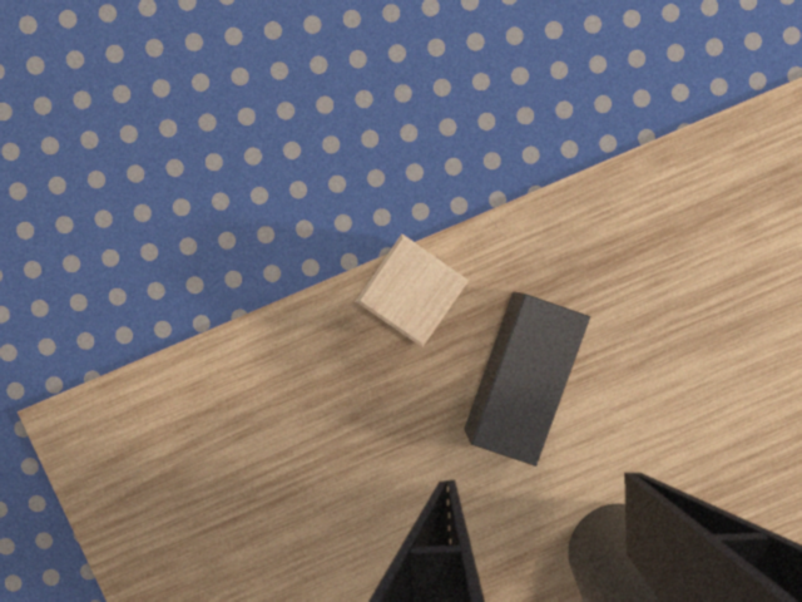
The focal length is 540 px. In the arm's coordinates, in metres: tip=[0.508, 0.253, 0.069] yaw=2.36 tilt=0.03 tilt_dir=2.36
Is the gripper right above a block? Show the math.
Block: at (525, 378)
Where the gripper would land: (457, 380)
Offset right in the image ≈ 0.025 m
Offset up in the image ≈ 0.004 m
Image right, in the arm's axes = (cos(yaw), sin(yaw)) = (cos(2.36), sin(2.36)) = (-0.710, 0.704)
Image up, in the arm's axes = (-sin(yaw), cos(yaw)) = (-0.704, -0.710)
Move = offset right × image right + offset up × image up = 0.025 × (-0.710, 0.704) + 0.004 × (-0.704, -0.710) = (-0.021, 0.015) m
Target = tip + move = (0.508, 0.253) + (-0.021, 0.015) = (0.487, 0.268) m
Length of the move = √((-0.021)² + 0.015²) = 0.026 m
Lined up (within 0.02 m)? 0.026 ≥ 0.02, so no
